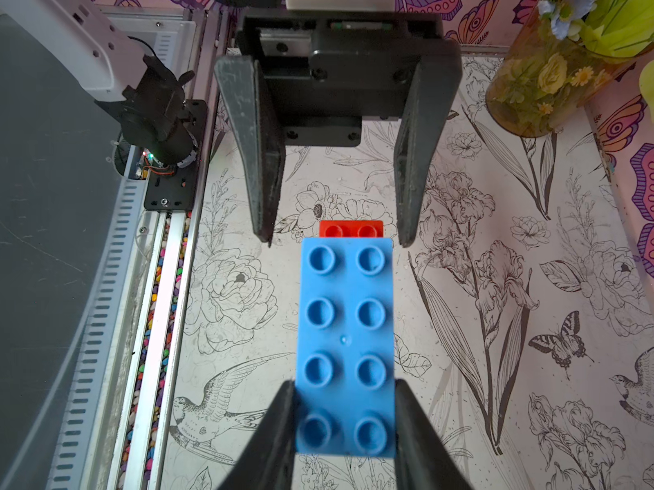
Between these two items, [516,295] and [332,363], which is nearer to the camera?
[332,363]

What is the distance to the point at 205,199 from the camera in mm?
457

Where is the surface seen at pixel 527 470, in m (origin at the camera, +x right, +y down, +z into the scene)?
(0.261, 0.272, 0.347)

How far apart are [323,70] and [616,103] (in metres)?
0.654

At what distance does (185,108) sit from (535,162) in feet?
2.038

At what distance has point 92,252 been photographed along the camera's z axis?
431 millimetres

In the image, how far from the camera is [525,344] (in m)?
0.389

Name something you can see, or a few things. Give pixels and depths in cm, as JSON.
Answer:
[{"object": "long light blue brick", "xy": [345, 323], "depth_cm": 8.8}]

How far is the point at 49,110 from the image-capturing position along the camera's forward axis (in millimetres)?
500

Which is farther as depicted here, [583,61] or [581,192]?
[581,192]

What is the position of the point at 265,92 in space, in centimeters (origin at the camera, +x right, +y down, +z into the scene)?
(-3.1, -7.4, 14.4)

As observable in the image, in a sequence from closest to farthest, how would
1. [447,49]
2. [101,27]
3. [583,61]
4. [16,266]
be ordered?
[447,49]
[101,27]
[583,61]
[16,266]

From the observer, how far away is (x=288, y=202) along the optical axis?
0.453 metres

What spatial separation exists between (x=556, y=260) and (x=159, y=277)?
0.615 metres

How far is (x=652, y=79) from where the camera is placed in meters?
0.280

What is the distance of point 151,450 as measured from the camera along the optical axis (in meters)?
0.366

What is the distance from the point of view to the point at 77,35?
279 millimetres
